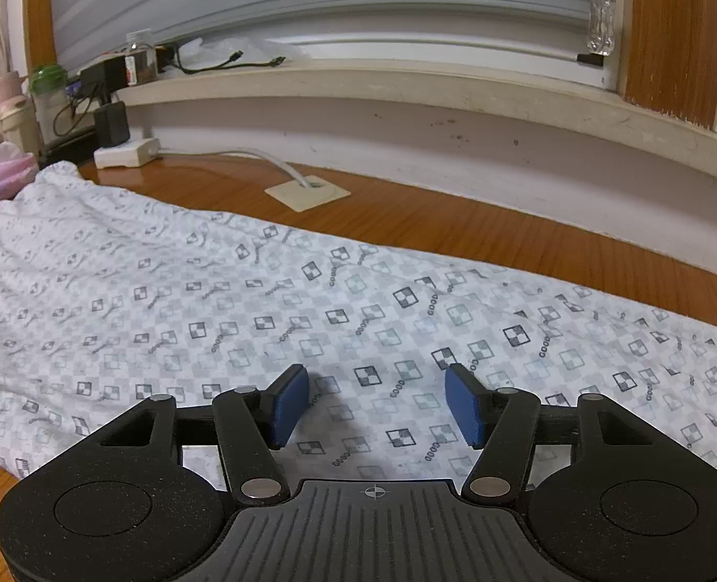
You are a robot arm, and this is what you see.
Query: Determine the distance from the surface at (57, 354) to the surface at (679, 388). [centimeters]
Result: 32 cm
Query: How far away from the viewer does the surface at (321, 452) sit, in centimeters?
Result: 14 cm
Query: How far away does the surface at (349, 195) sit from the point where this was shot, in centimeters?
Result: 34 cm
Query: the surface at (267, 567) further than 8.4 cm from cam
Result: no
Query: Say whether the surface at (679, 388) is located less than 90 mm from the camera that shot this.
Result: no
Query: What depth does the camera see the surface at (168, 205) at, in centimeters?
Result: 29 cm
